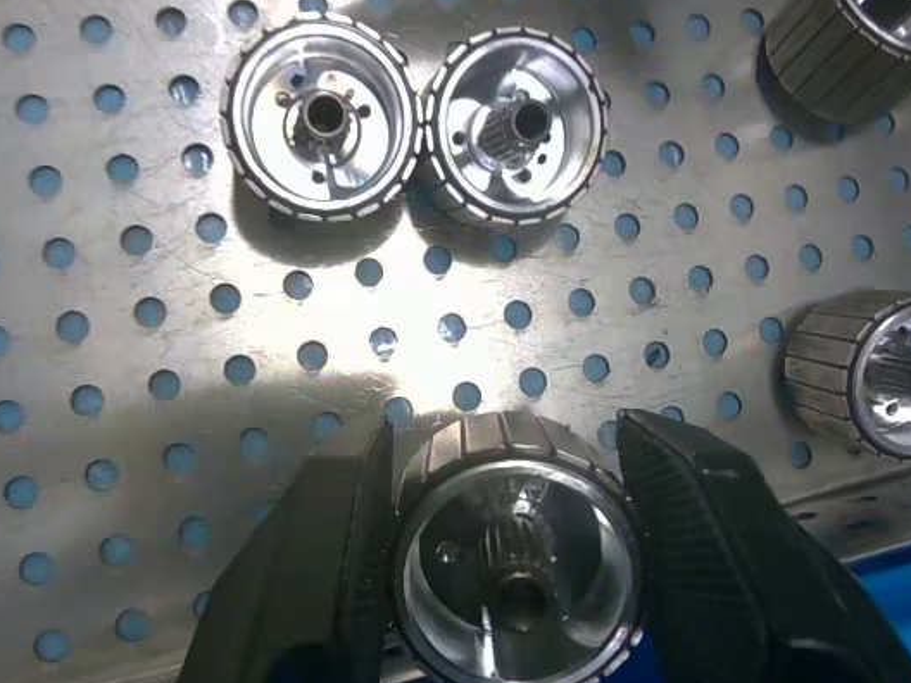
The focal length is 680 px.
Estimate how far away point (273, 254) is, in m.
0.138
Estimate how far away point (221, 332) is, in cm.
13.5
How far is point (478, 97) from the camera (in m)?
0.129
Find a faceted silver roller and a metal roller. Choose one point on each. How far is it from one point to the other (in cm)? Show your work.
Faceted silver roller: at (320, 100), depth ≈ 11.6 cm
Metal roller: at (884, 364), depth ≈ 13.5 cm
Gap in the image plane ≈ 12.0 cm
Depth gap = 13.5 − 11.6 = 1.9 cm
Straight-line distance = √(gap in the image plane² + depth gap²) = √(12.0² + 1.9²) = 12.1 cm
